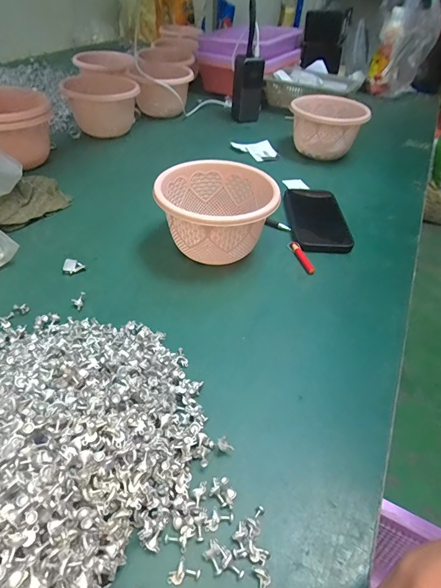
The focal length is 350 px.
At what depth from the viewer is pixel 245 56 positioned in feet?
2.35

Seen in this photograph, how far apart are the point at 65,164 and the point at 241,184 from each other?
0.34 meters

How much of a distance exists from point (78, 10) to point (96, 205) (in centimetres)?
190.6

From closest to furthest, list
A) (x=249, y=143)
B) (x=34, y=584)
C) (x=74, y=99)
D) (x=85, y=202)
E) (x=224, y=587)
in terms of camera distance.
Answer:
(x=34, y=584) → (x=224, y=587) → (x=85, y=202) → (x=74, y=99) → (x=249, y=143)

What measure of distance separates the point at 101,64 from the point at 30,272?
0.59 meters

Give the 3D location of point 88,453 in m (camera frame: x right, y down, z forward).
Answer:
(-0.079, 0.096, 0.212)

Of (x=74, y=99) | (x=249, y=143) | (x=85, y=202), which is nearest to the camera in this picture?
(x=85, y=202)

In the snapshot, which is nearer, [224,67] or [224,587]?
[224,587]

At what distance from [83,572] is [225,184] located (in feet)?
1.39

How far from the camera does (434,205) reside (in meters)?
1.90

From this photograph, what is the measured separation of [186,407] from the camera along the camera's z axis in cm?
30.4

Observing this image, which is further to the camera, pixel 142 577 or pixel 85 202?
pixel 85 202

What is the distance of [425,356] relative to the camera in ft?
3.88

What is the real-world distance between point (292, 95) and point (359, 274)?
0.55 meters

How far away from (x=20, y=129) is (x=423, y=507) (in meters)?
1.16

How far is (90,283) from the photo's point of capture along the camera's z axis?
16.28 inches

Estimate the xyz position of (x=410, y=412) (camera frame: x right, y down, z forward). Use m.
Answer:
(0.566, 0.354, 1.058)

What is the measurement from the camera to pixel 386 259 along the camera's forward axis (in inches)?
19.14

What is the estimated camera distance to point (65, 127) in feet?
2.30

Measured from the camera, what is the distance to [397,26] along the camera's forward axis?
2.595 feet

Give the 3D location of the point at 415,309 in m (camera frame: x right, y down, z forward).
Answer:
(0.760, 0.062, 1.385)

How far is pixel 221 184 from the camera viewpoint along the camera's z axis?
48.4 centimetres

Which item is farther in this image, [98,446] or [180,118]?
[180,118]
